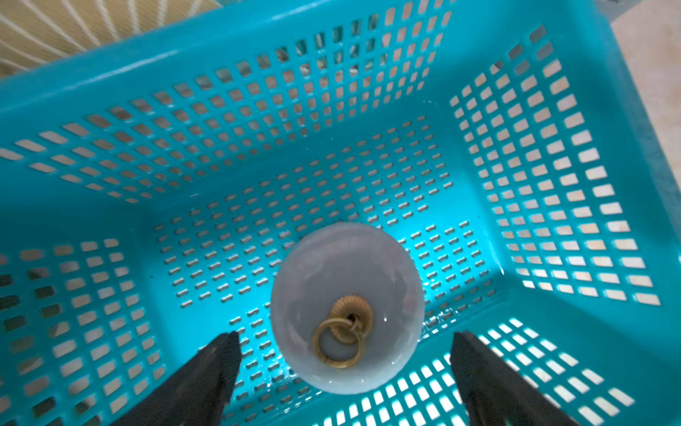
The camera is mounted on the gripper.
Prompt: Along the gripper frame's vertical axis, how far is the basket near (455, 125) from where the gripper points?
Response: up 5.5cm

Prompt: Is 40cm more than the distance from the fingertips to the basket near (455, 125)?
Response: yes

